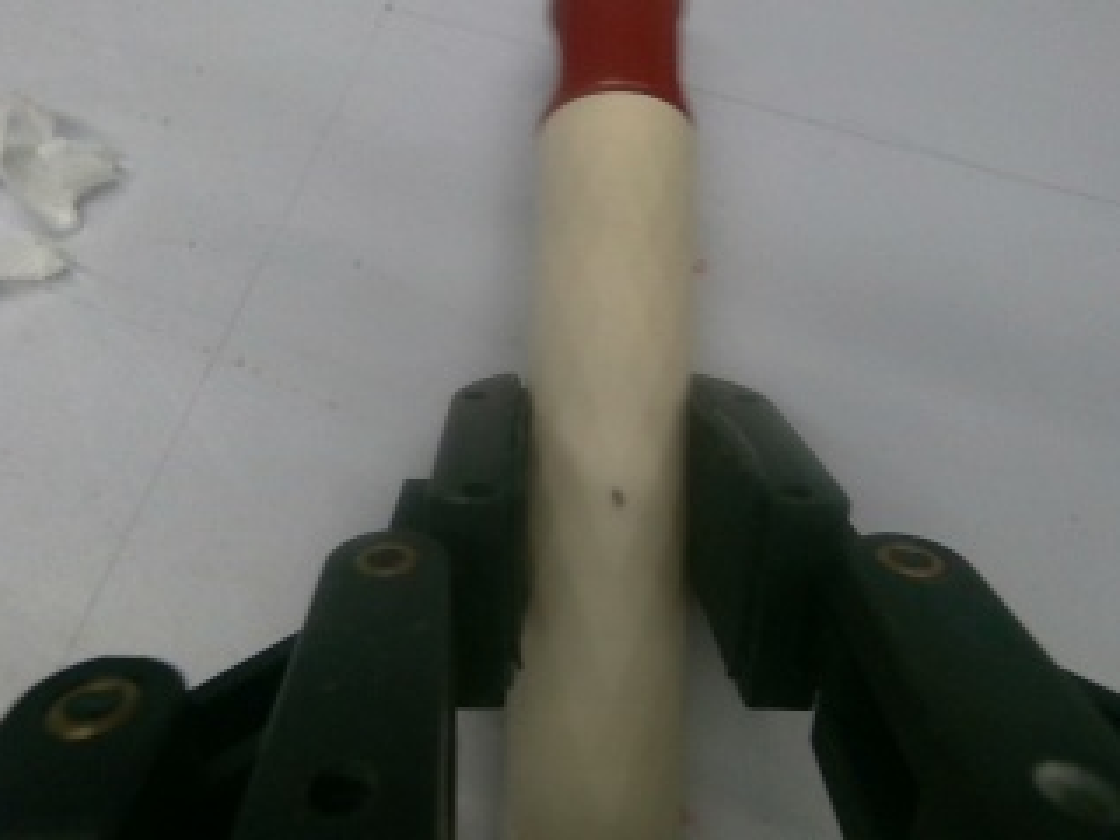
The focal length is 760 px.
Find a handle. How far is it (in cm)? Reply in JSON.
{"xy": [607, 295], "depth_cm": 9.3}
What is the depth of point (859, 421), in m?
0.12
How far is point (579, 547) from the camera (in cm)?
8.6
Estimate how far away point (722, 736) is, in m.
0.10
